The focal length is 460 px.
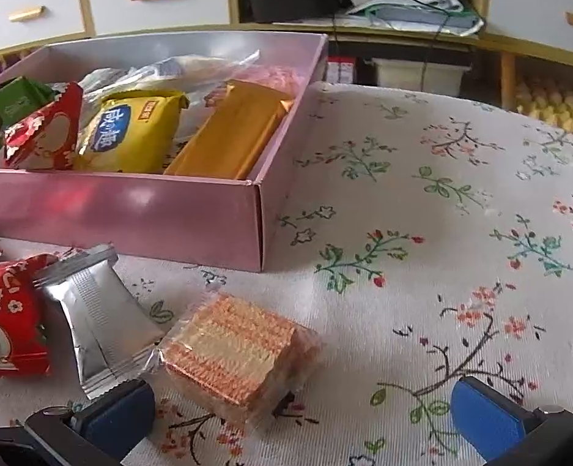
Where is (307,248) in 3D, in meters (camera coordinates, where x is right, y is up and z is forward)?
(0.009, -0.007, 0.203)

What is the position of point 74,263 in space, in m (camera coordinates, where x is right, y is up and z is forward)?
(-0.084, -0.010, 0.167)

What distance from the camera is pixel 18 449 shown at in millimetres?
70

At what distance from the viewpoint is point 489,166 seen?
0.254 metres

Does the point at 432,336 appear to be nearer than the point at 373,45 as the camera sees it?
Yes

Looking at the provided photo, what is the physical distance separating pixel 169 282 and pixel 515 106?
3.417ft

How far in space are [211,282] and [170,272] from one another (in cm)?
2.0

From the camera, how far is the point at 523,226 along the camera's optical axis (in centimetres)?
21.0

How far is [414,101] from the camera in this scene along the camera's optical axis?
32.3cm

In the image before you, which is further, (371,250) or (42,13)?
(42,13)

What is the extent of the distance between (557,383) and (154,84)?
0.241m

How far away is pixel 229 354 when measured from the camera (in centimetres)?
13.9

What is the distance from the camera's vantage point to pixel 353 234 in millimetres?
210

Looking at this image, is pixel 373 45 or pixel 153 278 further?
pixel 373 45

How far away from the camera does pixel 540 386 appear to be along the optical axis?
0.142 metres

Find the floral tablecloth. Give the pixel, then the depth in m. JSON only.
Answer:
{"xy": [487, 248], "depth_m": 0.199}

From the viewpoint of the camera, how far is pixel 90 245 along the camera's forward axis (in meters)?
0.205

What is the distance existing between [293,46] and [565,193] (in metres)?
0.210

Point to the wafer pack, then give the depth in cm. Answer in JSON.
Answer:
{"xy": [243, 353], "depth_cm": 13.9}
